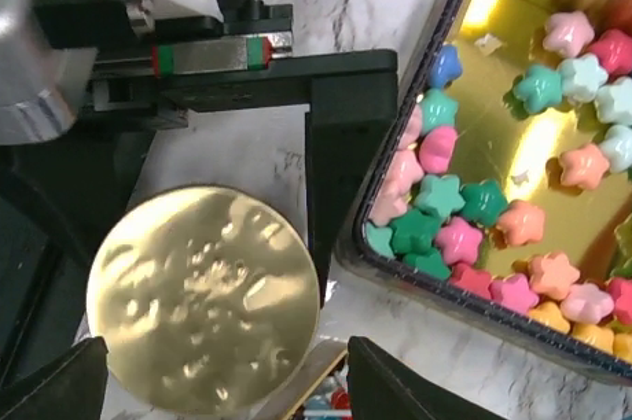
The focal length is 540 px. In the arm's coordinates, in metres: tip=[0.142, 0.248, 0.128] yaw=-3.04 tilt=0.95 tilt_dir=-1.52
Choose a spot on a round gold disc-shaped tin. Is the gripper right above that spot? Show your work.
Round gold disc-shaped tin: pixel (205, 290)
Where the gripper would land: (221, 346)
Offset right in the picture ≈ -0.005 m
Offset up in the picture ≈ 0.019 m
Picture right, in the arm's axes = (cos(yaw), sin(yaw)) = (cos(-3.04), sin(-3.04)) = (-0.995, -0.101)
Picture up, in the arm's axes = (-sin(yaw), cos(yaw)) = (0.101, -0.995)
Move = offset right * picture right + offset up * picture up = -0.005 * (-0.995, -0.101) + 0.019 * (0.101, -0.995) = (0.007, -0.018) m
New position = tip + move = (0.142, 0.248) + (0.007, -0.018) = (0.149, 0.230) m
Length of the move = sqrt(0.007^2 + (-0.018)^2) = 0.019 m
Lined up (within 0.02 m)? 0.019 < 0.02, so yes
